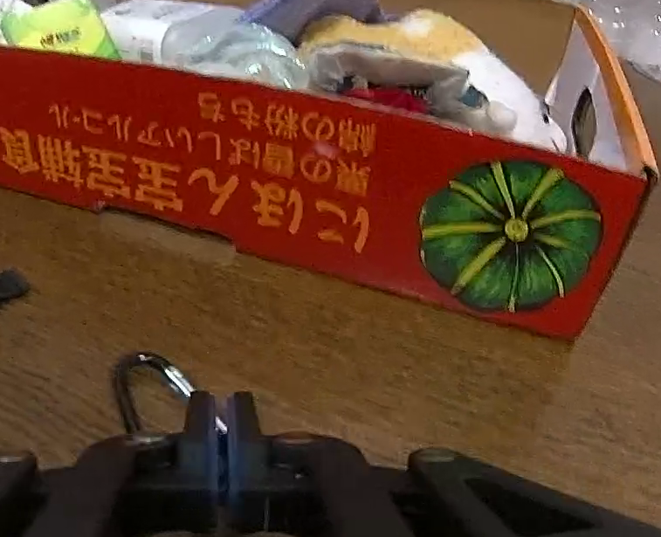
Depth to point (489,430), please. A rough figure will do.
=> Its depth is about 193 mm.
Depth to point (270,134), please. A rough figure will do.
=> Its depth is about 206 mm.
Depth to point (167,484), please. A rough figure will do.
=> Its depth is about 91 mm.
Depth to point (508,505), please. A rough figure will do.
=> Its depth is about 81 mm.
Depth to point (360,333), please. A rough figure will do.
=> Its depth is about 220 mm.
